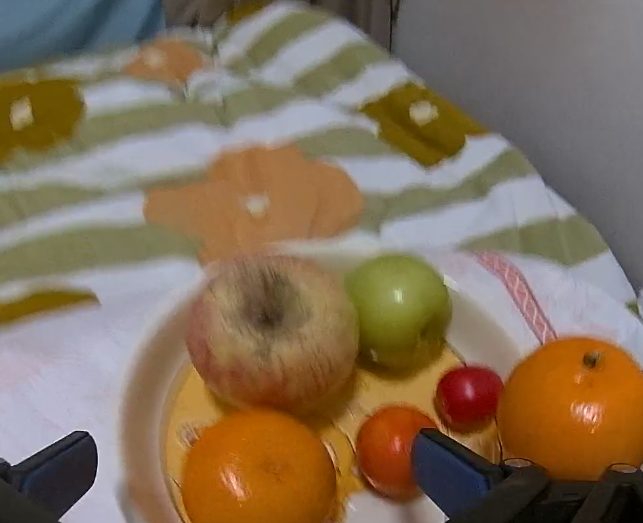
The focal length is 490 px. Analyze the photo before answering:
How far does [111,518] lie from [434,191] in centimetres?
59.3

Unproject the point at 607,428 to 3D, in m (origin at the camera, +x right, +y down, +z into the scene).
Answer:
(0.094, 0.049, 0.132)

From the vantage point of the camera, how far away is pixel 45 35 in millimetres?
1096

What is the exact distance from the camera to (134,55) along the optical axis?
957mm

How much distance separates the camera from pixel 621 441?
0.425 ft

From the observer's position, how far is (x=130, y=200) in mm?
610

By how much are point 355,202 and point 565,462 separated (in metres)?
0.530

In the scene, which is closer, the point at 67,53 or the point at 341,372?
the point at 341,372

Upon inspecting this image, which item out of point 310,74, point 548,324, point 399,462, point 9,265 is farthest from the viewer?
point 310,74

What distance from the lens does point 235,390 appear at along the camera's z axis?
187mm

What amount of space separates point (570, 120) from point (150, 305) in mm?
889

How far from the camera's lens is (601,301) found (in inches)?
11.69

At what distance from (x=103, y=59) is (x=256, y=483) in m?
1.101

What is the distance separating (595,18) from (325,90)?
55.2 cm

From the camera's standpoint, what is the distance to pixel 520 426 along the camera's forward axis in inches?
5.95

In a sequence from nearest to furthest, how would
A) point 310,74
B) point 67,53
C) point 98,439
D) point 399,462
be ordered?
point 399,462 < point 98,439 < point 310,74 < point 67,53

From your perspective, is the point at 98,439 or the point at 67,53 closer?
the point at 98,439

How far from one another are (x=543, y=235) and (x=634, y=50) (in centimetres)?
43.2

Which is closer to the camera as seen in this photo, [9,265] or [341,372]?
[341,372]

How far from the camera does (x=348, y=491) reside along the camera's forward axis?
199 millimetres

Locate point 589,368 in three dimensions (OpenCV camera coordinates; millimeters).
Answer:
(92, 33, 146)

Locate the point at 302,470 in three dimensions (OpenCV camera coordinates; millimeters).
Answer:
(-6, 72, 161)

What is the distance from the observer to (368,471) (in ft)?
0.609
